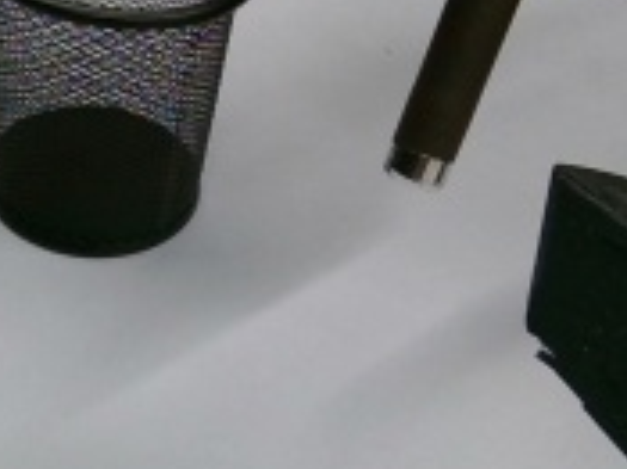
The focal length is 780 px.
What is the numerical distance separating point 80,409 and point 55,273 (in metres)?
0.054

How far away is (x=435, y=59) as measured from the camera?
224 mm

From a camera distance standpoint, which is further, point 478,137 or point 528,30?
point 528,30

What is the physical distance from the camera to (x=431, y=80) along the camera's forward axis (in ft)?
0.737

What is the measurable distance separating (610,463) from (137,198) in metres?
0.172

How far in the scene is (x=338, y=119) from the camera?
36.2 cm

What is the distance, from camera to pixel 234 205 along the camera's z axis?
0.993 feet

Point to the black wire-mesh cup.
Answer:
(105, 62)

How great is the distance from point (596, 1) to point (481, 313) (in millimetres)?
322

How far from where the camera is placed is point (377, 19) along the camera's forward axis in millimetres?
443

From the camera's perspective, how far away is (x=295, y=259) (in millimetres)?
290

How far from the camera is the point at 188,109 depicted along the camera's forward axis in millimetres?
240

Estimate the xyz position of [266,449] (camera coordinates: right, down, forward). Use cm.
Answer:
(-1.4, 6.3, 23.0)

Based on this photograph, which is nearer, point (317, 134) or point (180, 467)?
point (180, 467)

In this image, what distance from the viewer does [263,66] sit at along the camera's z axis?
38.0 cm

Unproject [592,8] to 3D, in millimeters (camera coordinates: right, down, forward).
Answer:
(175, -144, 522)

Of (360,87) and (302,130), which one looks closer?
(302,130)

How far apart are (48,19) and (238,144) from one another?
5.37 inches
